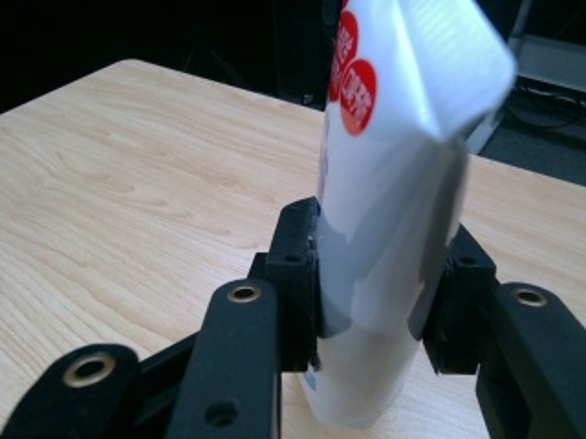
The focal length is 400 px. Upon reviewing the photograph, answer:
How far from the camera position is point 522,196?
386 millimetres

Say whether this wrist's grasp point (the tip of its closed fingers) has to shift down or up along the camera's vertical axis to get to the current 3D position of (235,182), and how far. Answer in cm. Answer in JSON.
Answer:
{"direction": "up", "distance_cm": 4.7}

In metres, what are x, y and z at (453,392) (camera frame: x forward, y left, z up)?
(0.257, -0.108, -0.116)

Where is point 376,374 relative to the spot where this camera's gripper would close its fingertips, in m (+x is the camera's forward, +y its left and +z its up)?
(-0.024, 0.001, -0.028)

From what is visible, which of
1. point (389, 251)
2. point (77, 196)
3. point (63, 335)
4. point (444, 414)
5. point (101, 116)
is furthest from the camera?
point (101, 116)

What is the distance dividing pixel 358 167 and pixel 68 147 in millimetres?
542

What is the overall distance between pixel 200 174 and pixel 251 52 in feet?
4.401

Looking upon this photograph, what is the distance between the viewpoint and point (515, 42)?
129.0 centimetres

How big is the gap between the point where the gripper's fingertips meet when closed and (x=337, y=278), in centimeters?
3.9

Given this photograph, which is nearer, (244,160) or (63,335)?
(63,335)

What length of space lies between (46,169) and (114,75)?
0.237 m

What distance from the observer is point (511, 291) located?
0.228 ft

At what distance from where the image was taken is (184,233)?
0.389m

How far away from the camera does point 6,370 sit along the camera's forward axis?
306 mm

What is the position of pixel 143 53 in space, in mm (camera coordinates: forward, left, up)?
(1367, 491, 551)

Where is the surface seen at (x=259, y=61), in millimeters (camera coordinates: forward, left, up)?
(1656, 135, 653)

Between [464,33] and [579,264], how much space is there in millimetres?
357

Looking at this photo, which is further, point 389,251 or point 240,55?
point 240,55

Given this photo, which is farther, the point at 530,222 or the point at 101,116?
the point at 101,116

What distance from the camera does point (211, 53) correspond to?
1.544m

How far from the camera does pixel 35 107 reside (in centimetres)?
59.6

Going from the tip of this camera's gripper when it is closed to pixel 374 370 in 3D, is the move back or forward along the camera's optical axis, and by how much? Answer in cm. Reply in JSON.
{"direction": "back", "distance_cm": 2.5}

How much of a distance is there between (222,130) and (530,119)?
60.95 inches

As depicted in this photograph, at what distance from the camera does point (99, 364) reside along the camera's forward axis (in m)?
0.063

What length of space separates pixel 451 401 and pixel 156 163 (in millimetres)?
388

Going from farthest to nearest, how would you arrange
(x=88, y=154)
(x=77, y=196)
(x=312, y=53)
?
(x=312, y=53) → (x=88, y=154) → (x=77, y=196)

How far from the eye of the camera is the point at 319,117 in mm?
519
